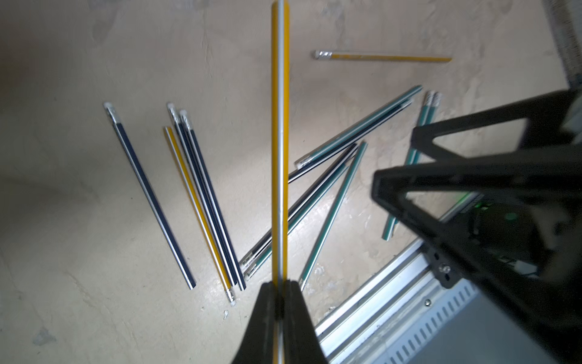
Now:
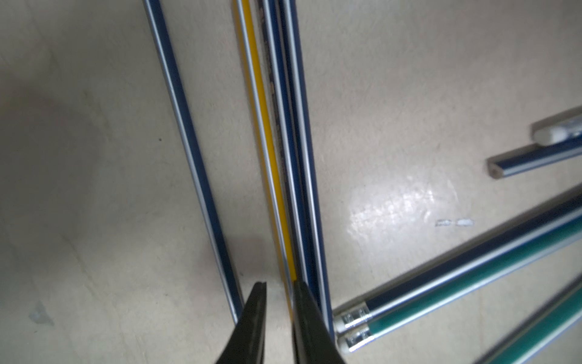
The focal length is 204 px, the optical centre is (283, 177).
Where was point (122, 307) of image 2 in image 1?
[112, 305]
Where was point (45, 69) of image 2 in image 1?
[53, 175]
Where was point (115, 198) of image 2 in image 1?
[104, 237]
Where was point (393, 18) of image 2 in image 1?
[235, 132]
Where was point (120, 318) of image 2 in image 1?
[111, 314]
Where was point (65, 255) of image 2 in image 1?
[67, 284]
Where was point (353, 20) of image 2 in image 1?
[219, 134]
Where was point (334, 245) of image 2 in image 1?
[233, 229]
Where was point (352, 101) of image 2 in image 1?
[226, 164]
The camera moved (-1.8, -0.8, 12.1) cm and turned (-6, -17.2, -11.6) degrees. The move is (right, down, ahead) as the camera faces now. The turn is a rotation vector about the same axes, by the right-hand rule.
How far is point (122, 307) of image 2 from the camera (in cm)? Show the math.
In image 1: (112, 305)
Lens distortion: small, but non-square pixels can throw off triangulation
Depth by eye ≈ 11.7 cm
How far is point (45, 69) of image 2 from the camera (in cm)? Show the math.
In image 1: (53, 175)
Lens distortion: small, but non-square pixels can throw off triangulation
Depth by eye ≈ 9.3 cm
